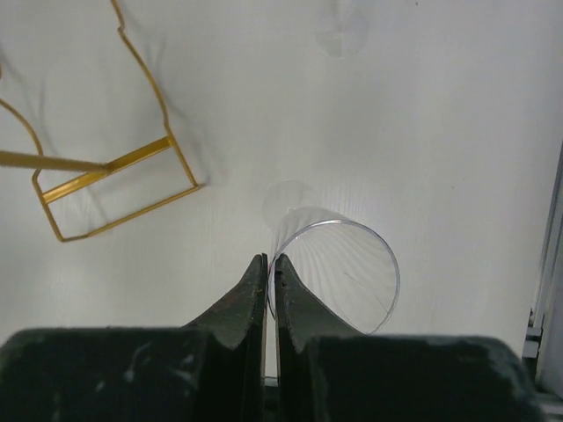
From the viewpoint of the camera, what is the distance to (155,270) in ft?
1.334

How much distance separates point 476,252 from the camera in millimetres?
414

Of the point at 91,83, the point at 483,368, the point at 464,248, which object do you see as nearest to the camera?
the point at 483,368

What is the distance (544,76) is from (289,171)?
313 mm

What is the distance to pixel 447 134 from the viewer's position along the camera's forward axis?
0.398 m

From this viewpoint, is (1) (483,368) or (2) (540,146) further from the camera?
(2) (540,146)

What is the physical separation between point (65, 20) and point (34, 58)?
5.5 cm

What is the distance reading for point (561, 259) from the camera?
1.377 feet

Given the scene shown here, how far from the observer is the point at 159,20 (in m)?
0.380

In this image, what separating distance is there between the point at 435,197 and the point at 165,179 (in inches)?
12.42

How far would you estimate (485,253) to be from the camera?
0.414m

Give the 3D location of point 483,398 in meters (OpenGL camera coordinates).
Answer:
(0.018, -0.016, -0.030)

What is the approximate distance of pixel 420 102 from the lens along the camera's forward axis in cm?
39.4

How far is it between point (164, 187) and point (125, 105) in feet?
0.334

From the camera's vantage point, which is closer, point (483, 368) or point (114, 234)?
point (483, 368)

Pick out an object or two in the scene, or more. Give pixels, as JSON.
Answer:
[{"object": "faint clear glass", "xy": [342, 35]}, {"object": "wine glass rack", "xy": [115, 175]}]

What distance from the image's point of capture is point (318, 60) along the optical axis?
15.26 inches

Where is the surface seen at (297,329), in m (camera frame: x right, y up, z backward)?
(0.003, -0.024, -0.073)
